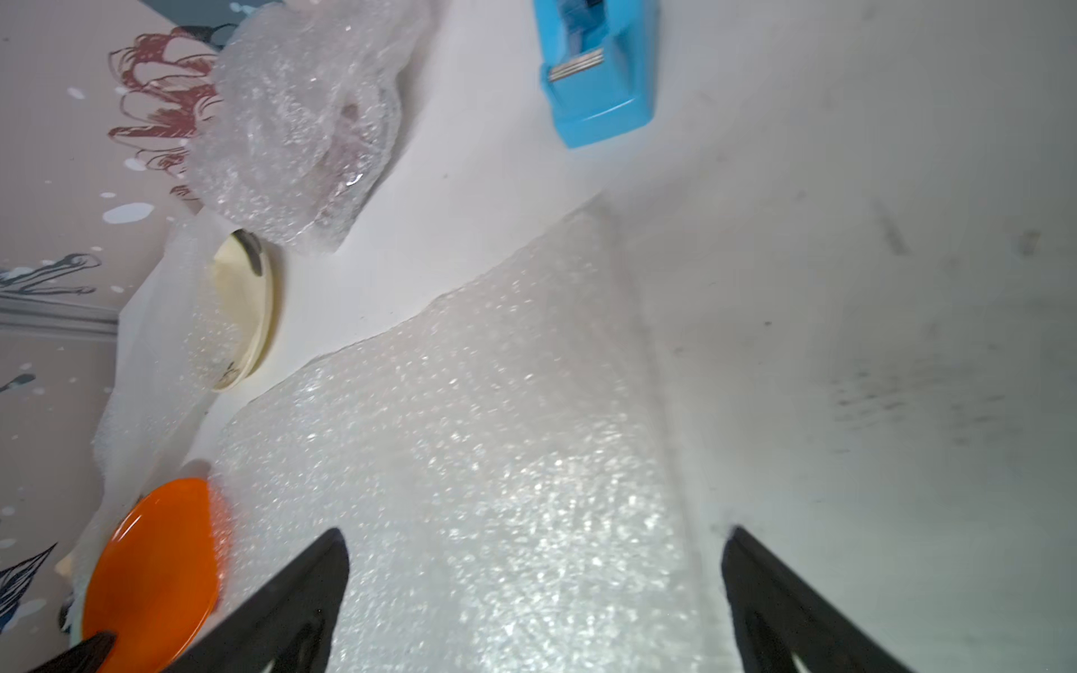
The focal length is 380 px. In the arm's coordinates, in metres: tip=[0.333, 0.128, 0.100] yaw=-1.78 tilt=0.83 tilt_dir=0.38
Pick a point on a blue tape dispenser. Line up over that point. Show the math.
Blue tape dispenser: pixel (603, 43)
Where the gripper would land: (638, 490)
Offset right in the image ≈ 0.007 m, ignoring height (the point only appears left of the landing spot because of the viewpoint)
Offset up in the image ≈ 0.175 m
Image right, in the arm's axes = (cos(yaw), sin(yaw)) = (cos(-1.78), sin(-1.78)) = (-0.208, -0.978)
Image up, in the arm's axes = (-sin(yaw), cos(yaw)) = (0.978, -0.208)
Move = offset right × image right + offset up × image up = 0.007 × (-0.208, -0.978) + 0.175 × (0.978, -0.208) = (0.170, -0.043) m
Goal = tip + move = (0.333, 0.128) + (0.170, -0.043) = (0.503, 0.085) m
Distance to move = √(0.170² + (-0.043)²) = 0.175 m
Lined up to begin with (within 0.02 m)? 0.175 ≥ 0.02, so no
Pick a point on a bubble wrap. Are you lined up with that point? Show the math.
Bubble wrap: pixel (289, 157)
Where the gripper would land: (638, 490)
Offset right in the image ≈ -0.216 m
Offset up in the image ≈ 0.192 m
Image right, in the arm's axes = (cos(yaw), sin(yaw)) = (cos(-1.78), sin(-1.78)) = (-0.208, -0.978)
Image up, in the arm's axes = (-sin(yaw), cos(yaw)) = (0.978, -0.208)
Move = offset right × image right + offset up × image up = -0.216 × (-0.208, -0.978) + 0.192 × (0.978, -0.208) = (0.233, 0.171) m
Goal = tip + move = (0.333, 0.128) + (0.233, 0.171) = (0.566, 0.299) m
Distance to move = √(0.233² + 0.171²) = 0.289 m
Lined up (within 0.02 m)? 0.289 ≥ 0.02, so no
